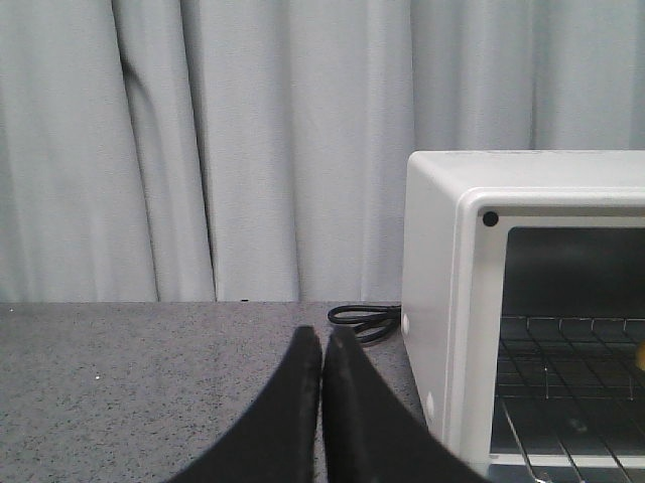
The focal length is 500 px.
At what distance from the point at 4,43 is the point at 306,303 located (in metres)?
0.473

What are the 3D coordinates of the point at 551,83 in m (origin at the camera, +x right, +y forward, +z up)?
(0.273, 0.597, 0.165)

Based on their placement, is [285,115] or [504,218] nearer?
[504,218]

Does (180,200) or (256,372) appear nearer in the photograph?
(256,372)

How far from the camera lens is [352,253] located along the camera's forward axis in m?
0.643

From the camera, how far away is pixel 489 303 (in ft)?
0.859

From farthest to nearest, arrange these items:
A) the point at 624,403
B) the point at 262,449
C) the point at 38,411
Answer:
1. the point at 38,411
2. the point at 624,403
3. the point at 262,449

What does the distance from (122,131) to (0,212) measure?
0.673ft

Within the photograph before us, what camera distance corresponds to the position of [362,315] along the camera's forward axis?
0.582 metres

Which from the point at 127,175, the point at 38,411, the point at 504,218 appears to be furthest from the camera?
the point at 127,175

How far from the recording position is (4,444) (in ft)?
1.263

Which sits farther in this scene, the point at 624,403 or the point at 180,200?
the point at 180,200

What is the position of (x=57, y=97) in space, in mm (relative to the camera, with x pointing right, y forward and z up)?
(-311, 589, 146)

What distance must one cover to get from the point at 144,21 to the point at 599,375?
0.570 metres

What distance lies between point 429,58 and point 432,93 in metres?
0.040

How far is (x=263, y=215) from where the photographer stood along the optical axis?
61.4 cm

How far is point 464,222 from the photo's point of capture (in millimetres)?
250

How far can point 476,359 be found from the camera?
0.892 ft

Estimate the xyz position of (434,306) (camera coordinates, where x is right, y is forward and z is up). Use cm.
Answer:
(7.1, 31.8, -5.4)

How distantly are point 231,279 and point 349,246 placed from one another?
0.157 m

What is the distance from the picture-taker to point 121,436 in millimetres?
392

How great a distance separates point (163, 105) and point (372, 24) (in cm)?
25.5

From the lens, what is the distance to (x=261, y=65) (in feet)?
1.867
